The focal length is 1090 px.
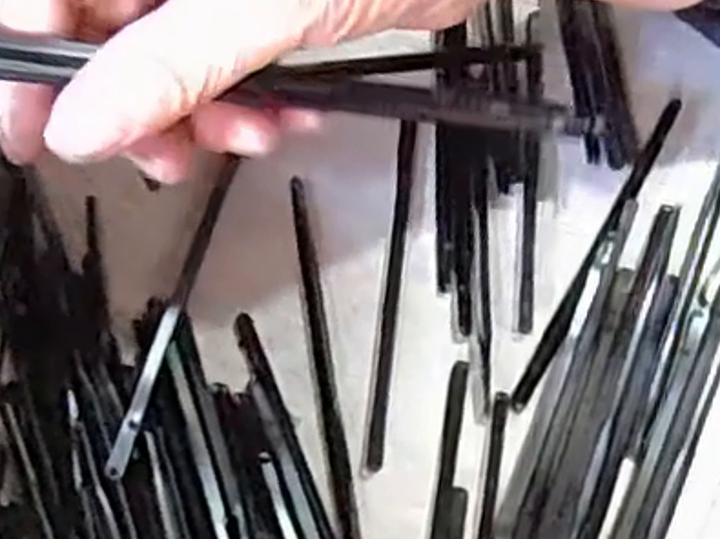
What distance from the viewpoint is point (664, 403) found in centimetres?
26.3

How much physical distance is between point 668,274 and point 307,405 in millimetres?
97

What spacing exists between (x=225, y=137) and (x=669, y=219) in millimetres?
119

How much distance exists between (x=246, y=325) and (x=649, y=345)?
9.9 centimetres

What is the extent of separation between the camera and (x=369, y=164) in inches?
11.46

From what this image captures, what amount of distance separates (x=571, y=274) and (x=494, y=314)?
2.3 centimetres

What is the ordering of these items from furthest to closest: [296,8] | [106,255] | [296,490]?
1. [106,255]
2. [296,490]
3. [296,8]

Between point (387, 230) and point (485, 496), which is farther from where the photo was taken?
point (387, 230)

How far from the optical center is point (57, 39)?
232mm

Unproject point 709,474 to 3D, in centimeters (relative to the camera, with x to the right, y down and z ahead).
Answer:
(8.0, 4.7, 25.5)

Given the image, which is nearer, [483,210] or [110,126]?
[110,126]

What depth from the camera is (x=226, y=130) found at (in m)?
0.25

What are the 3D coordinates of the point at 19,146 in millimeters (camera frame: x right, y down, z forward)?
(-75, -27, 236)

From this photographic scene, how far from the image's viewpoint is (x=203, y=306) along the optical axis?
0.28 m

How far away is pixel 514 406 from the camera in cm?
26.1

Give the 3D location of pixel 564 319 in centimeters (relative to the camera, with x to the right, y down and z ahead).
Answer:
(5.0, 1.2, 27.2)

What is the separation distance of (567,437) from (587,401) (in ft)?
0.03

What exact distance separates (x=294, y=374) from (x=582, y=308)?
7.3cm

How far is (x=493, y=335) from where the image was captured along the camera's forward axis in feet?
0.89

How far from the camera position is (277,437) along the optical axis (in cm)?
25.6

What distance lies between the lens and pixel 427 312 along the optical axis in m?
0.27

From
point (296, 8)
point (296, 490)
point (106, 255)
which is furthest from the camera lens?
point (106, 255)

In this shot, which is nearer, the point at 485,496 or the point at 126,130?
the point at 126,130
